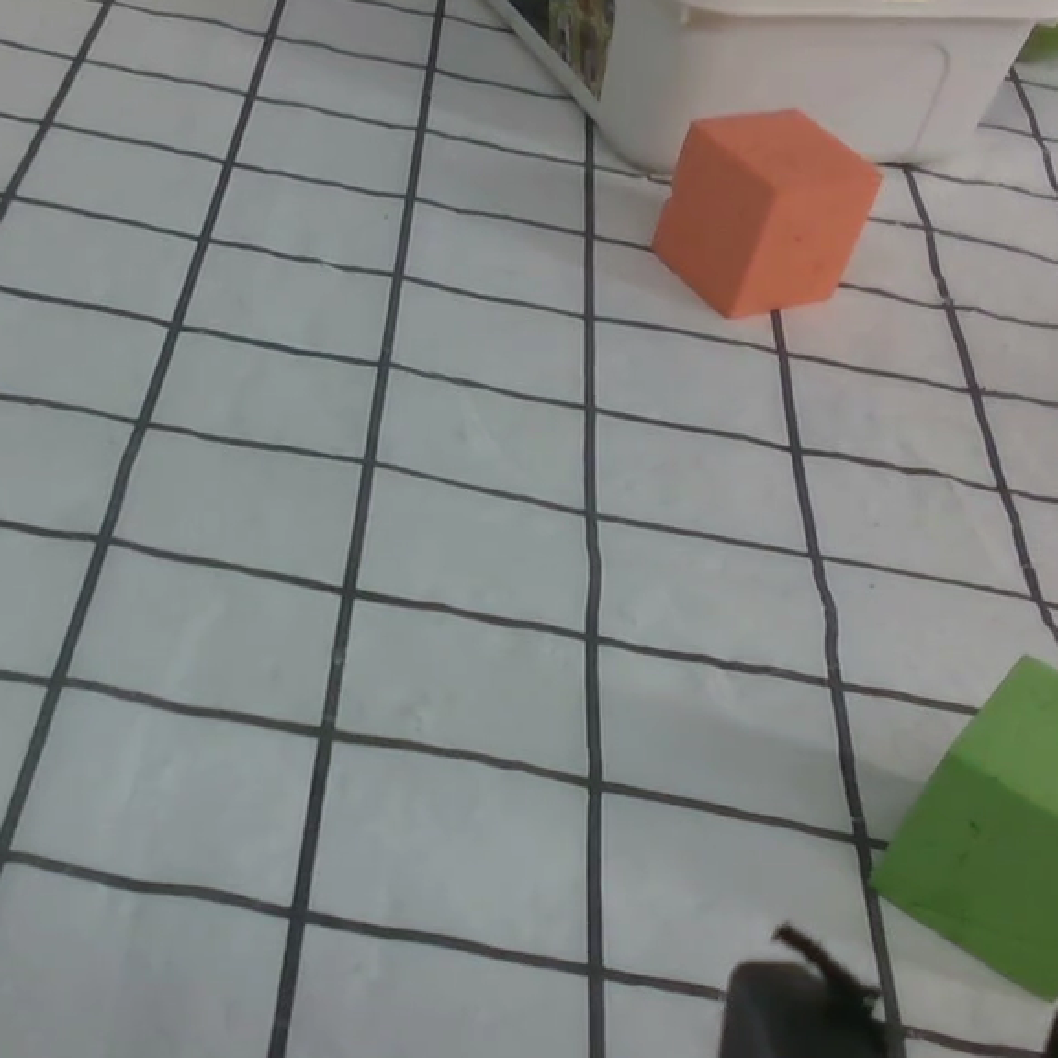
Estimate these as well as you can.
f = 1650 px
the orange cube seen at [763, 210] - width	48 mm
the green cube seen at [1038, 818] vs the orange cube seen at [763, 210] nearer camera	The green cube
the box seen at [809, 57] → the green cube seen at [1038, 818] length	262 mm
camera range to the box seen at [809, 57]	440 mm
